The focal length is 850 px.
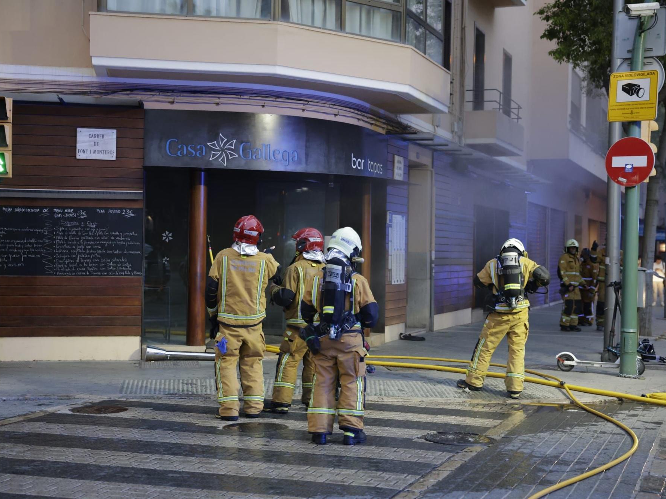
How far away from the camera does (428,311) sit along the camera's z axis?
17.0m

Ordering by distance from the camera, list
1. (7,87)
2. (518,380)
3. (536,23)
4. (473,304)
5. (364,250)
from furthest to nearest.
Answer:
(536,23) → (473,304) → (364,250) → (7,87) → (518,380)

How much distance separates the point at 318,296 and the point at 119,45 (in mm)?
5851

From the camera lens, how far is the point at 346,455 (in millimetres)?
6665

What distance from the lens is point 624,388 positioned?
10.1 m

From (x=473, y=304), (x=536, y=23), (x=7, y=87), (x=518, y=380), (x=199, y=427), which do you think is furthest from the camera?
(x=536, y=23)

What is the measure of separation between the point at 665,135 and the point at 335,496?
13.8m

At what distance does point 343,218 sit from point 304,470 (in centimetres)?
857

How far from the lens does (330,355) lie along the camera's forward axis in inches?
279

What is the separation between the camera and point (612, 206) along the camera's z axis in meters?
12.1

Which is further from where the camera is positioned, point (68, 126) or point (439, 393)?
point (68, 126)

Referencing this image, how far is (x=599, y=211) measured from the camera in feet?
125

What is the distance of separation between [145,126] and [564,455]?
761cm

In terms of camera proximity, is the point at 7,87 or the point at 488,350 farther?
the point at 7,87

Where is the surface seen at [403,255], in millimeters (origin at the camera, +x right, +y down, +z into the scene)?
(1334, 114, 16274)

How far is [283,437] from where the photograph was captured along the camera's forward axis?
728 cm

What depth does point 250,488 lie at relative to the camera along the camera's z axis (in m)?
5.60

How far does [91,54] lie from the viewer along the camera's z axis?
37.1 feet

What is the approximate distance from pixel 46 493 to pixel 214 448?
165 cm

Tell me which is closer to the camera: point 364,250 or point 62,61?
point 62,61

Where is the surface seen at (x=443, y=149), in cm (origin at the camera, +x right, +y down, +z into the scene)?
(217, -196, 1684)

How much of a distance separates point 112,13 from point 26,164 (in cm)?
238

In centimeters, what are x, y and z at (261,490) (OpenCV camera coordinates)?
(-47, 157, 555)
